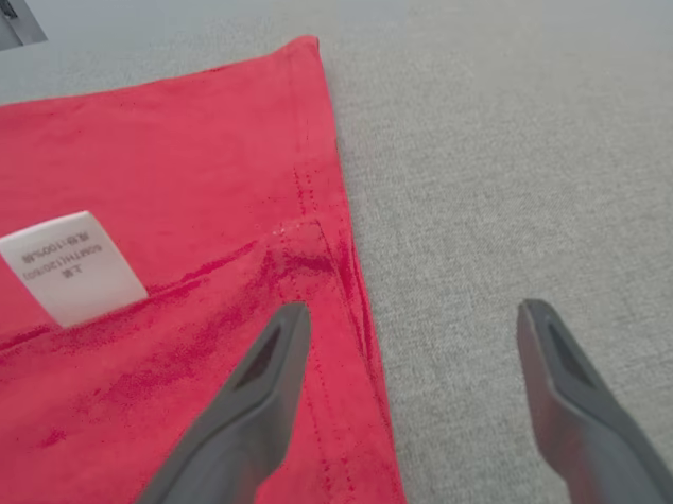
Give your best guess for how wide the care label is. 0.026 m
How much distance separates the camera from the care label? 0.141 m
